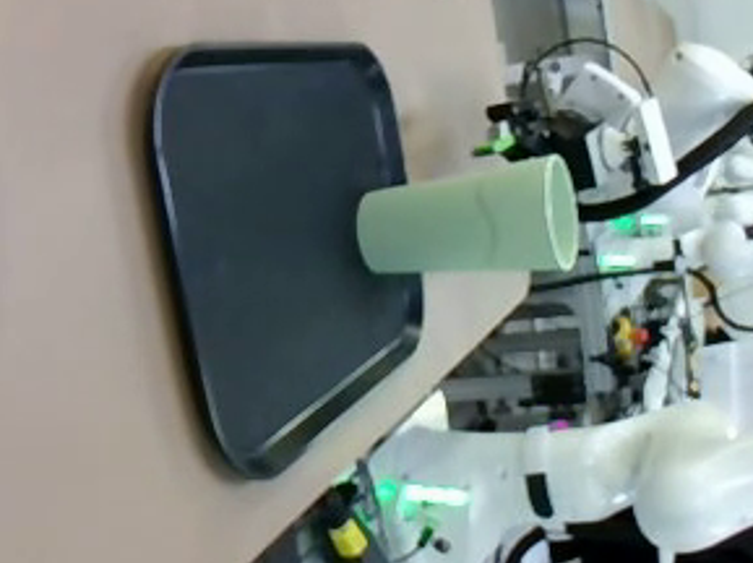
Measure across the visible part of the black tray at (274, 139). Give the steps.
Real size ≈ 26.3 cm
Opposite edges: (258, 48), (321, 429)
Apparent size = √((321 - 258)² + (429 - 48)²) = 386 px
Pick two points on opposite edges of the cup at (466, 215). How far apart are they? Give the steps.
Real size ≈ 7.0 cm
Opposite edges: (466, 174), (468, 268)
Apparent size = √((468 - 466)² + (268 - 174)²) = 94 px
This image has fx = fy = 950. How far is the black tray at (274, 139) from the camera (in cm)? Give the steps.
Distance = focal length · real size / apparent size = 950 · 26.3 / 386 = 64.7 cm
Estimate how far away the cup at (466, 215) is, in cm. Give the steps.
Distance = focal length · real size / apparent size = 950 · 7.0 / 94 = 70.7 cm
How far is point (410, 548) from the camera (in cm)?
105.9
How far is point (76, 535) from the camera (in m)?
0.417
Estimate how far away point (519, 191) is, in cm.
68.4
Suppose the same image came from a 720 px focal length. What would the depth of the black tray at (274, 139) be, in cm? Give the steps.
Distance = focal length · real size / apparent size = 720 · 26.3 / 386 = 49.1 cm
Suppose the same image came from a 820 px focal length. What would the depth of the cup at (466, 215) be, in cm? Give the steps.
Distance = focal length · real size / apparent size = 820 · 7.0 / 94 = 61.1 cm
